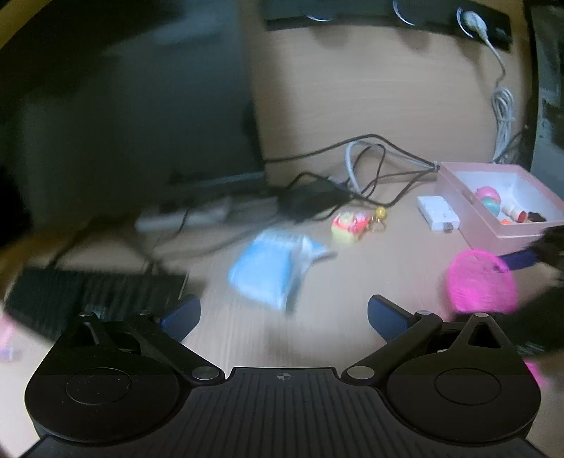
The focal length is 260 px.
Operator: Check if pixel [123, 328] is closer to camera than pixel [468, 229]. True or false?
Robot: True.
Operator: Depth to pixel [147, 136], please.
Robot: 29.4 cm.
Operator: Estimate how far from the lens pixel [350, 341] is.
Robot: 23.0 cm.
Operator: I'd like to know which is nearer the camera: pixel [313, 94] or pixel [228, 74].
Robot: Pixel [228, 74].
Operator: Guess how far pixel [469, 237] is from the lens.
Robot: 30.3 cm.
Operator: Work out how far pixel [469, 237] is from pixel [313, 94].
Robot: 32.9 cm.
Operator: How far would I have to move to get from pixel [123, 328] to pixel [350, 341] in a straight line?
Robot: 20.2 cm.
